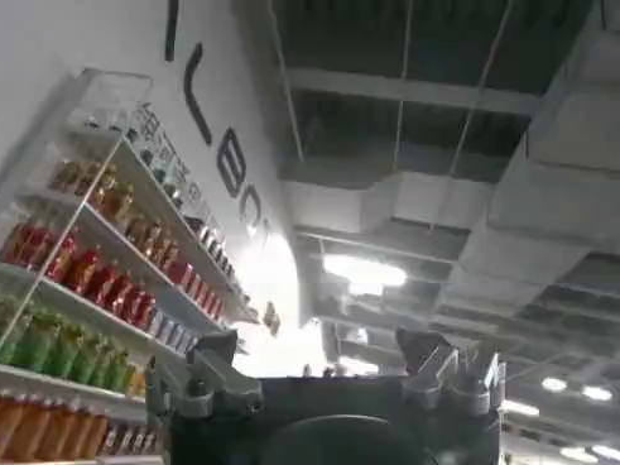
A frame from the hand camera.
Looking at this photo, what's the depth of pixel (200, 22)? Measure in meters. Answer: 2.763 meters
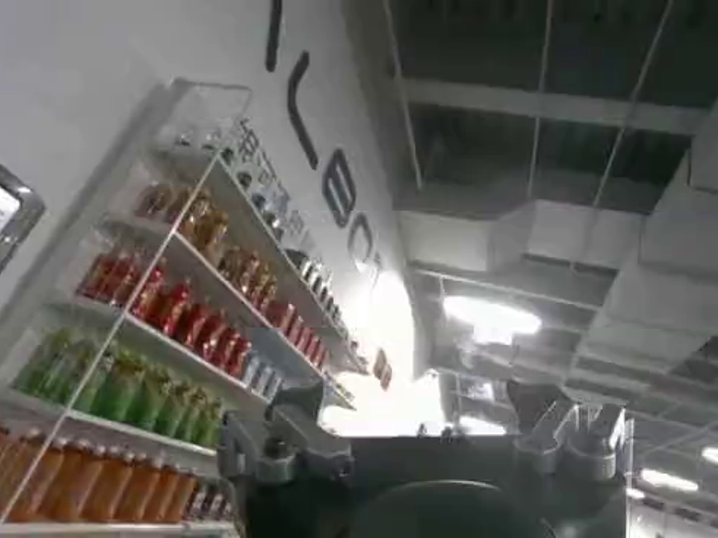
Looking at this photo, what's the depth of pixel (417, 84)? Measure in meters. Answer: 3.905 meters
